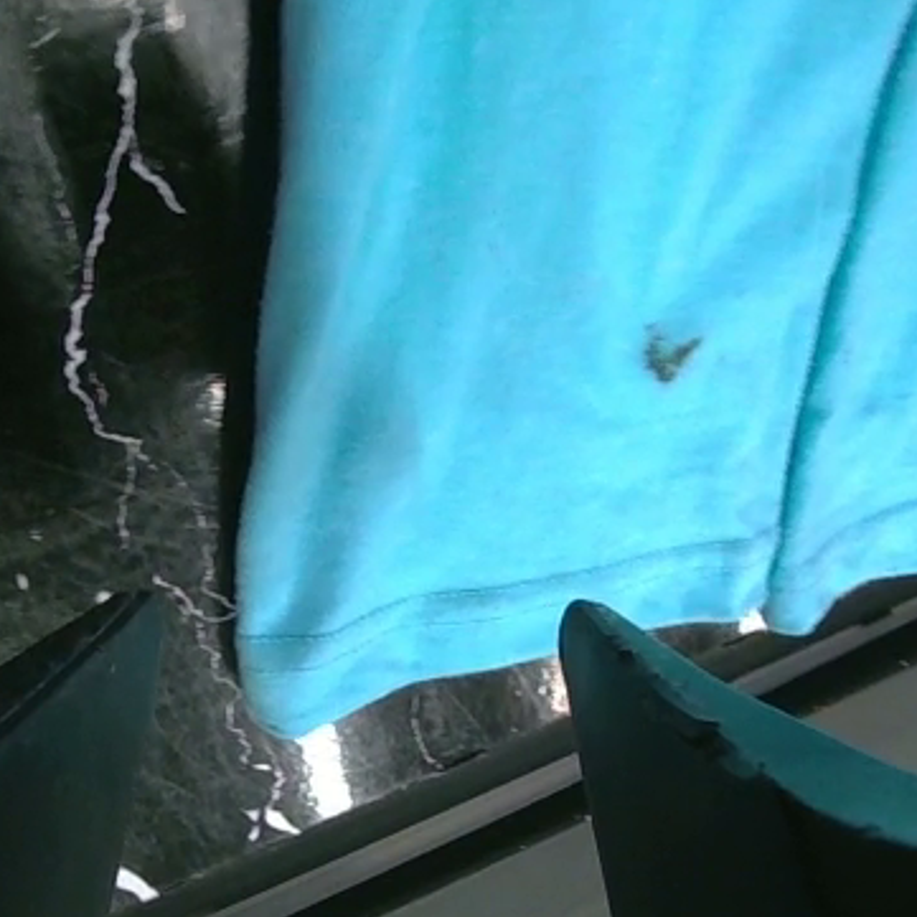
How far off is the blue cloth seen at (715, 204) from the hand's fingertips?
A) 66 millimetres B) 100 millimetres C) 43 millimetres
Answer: B
